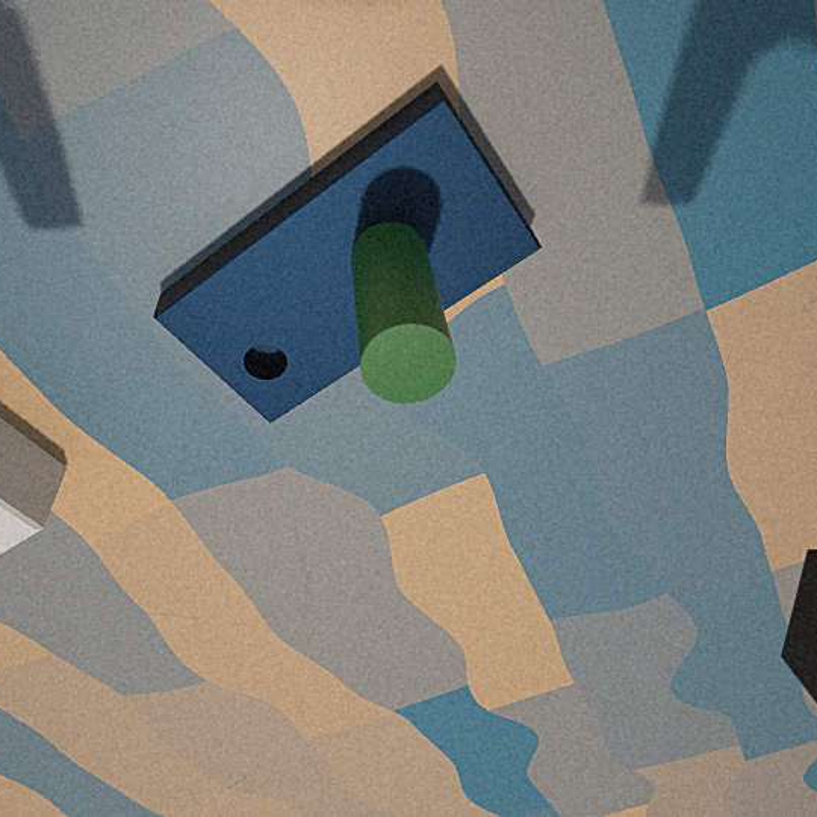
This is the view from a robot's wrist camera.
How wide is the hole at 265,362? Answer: 1 cm
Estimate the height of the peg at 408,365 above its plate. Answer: 4 cm
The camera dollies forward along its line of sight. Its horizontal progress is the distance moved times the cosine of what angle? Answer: 52 degrees
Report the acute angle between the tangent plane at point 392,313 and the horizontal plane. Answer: 90 degrees
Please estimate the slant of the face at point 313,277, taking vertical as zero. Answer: 90 degrees
